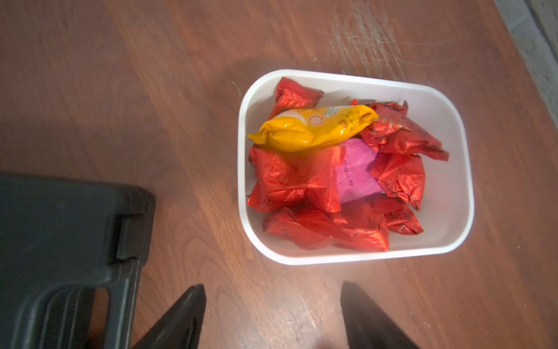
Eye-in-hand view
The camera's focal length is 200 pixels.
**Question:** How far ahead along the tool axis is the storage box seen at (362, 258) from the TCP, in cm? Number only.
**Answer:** 6.5

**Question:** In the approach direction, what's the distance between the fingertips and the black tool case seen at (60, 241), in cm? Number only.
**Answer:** 4.2

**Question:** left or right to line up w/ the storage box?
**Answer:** right

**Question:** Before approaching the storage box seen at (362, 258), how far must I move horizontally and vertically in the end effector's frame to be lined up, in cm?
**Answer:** 8.0 right and 5.1 down

